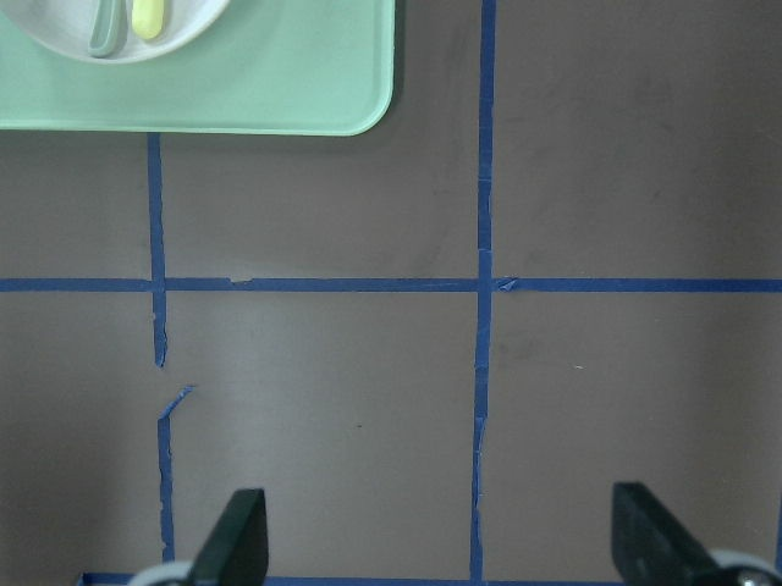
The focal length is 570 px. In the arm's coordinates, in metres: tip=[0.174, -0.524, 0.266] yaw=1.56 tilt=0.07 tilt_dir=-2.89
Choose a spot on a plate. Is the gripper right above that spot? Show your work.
Plate: at (58, 23)
Going straight down, the gripper lands at: (419, 357)
Error right in the picture ≈ -0.253 m
Error up in the picture ≈ 0.247 m
Picture right, in the arm's axes = (cos(yaw), sin(yaw)) = (cos(1.56), sin(1.56)) = (0.011, 1.000)
Picture up, in the arm's axes = (-sin(yaw), cos(yaw)) = (-1.000, 0.011)
Move = error right × picture right + error up × picture up = -0.253 × (0.011, 1.000) + 0.247 × (-1.000, 0.011) = (-0.250, -0.250) m
Goal = tip + move = (0.174, -0.524) + (-0.250, -0.250) = (-0.076, -0.774) m
Distance to move = √((-0.250)² + (-0.250)²) = 0.354 m
Lined up (within 0.02 m)? 0.354 ≥ 0.02, so no
